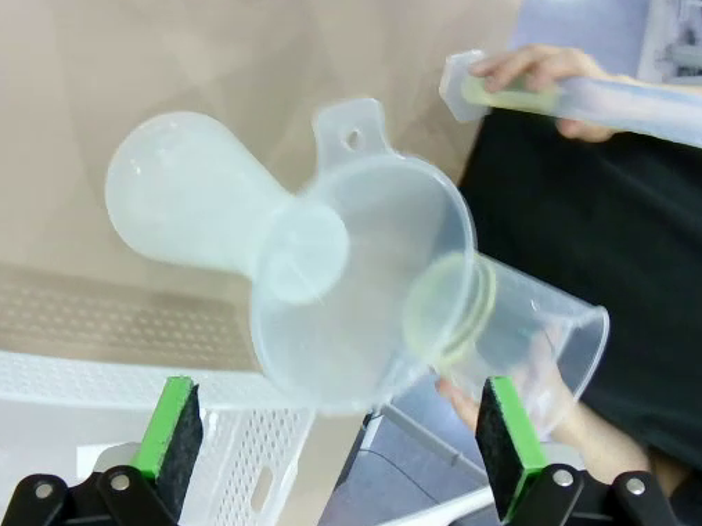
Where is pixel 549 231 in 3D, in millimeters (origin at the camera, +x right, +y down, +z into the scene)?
(206, -32, 497)

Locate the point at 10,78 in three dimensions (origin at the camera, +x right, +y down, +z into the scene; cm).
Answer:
(-20.3, -11.2, 23.9)

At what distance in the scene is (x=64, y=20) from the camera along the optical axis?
0.813 feet

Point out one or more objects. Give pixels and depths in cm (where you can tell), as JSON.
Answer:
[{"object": "flask", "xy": [187, 198], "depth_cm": 34.5}, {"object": "beaker", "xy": [533, 343]}, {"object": "funnel", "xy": [360, 281], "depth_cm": 22.0}]

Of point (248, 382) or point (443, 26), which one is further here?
point (443, 26)

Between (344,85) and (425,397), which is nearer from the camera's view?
(344,85)

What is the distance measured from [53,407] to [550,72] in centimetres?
45.0

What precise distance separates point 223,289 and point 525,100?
281mm

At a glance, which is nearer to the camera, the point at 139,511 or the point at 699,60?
the point at 139,511

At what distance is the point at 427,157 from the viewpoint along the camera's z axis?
0.49 metres

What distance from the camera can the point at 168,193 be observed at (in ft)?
1.10

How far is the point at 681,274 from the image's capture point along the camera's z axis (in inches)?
15.65

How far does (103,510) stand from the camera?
3.30 inches

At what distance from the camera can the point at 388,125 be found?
17.59 inches

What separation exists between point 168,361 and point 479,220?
35.9cm

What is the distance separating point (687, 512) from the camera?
0.40 metres

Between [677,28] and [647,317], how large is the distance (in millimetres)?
3823

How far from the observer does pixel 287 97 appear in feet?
1.22
